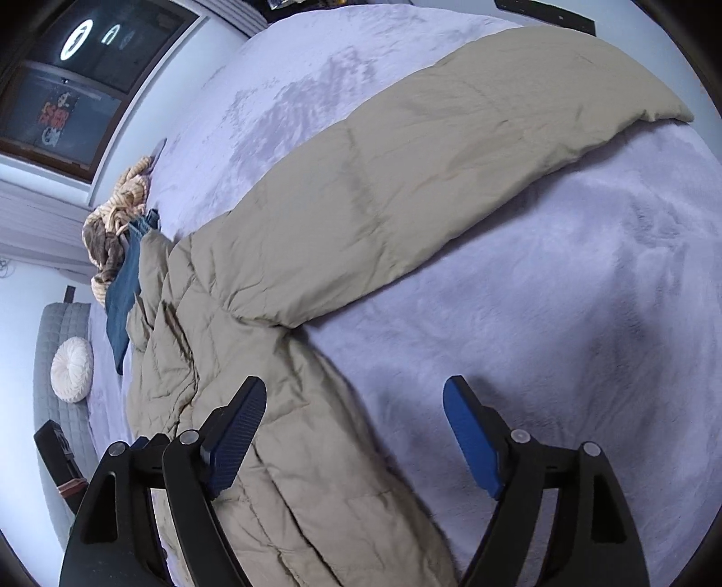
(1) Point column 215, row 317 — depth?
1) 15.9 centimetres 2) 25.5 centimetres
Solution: 2) 25.5 centimetres
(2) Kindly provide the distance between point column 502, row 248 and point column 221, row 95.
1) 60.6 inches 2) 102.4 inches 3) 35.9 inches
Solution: 3) 35.9 inches
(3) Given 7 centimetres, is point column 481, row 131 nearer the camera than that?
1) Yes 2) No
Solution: 2) No
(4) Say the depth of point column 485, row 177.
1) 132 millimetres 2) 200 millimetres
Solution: 1) 132 millimetres
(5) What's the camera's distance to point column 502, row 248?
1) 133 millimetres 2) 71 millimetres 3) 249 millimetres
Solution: 1) 133 millimetres
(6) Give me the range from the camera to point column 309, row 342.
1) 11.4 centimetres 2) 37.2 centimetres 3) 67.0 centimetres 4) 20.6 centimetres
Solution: 4) 20.6 centimetres
